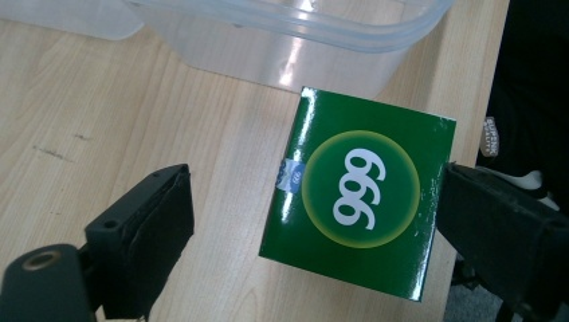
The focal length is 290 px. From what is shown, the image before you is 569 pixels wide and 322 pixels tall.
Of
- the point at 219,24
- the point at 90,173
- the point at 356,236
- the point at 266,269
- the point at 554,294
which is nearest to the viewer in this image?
the point at 554,294

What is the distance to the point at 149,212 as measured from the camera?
0.071 meters

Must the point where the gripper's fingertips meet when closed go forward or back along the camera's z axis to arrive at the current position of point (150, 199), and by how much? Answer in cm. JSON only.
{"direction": "back", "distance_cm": 4.1}

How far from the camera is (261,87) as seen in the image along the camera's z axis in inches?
9.13

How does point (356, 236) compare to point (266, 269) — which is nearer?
point (356, 236)

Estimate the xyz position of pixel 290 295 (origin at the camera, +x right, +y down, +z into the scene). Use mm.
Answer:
(4, 96, 207)

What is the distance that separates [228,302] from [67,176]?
0.546ft

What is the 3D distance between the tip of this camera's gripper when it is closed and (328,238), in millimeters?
35

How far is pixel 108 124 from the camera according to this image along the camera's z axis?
0.787 ft

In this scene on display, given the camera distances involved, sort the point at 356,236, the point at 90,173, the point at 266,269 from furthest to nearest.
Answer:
the point at 90,173 > the point at 266,269 > the point at 356,236

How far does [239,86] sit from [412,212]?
162mm

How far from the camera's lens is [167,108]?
237 millimetres

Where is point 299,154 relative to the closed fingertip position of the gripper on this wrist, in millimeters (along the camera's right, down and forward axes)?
(-2, -10, 27)

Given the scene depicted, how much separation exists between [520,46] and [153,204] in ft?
1.063

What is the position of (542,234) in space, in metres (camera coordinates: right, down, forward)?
(0.054, 0.015, 0.061)

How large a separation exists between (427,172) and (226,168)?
144 millimetres

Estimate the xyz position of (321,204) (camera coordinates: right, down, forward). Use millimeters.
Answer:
(17, 20, 136)

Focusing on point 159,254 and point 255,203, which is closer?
point 159,254

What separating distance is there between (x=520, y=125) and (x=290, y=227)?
0.896 feet

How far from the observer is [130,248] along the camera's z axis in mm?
64

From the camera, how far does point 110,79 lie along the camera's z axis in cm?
24.6

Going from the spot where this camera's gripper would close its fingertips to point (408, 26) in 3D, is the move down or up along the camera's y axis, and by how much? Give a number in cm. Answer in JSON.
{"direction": "up", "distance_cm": 6.5}

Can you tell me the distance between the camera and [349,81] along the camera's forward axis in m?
0.186

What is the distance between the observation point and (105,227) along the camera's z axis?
62mm

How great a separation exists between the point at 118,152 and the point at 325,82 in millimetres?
173

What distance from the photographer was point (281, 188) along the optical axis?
14.0 cm

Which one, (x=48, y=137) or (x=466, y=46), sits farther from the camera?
(x=48, y=137)
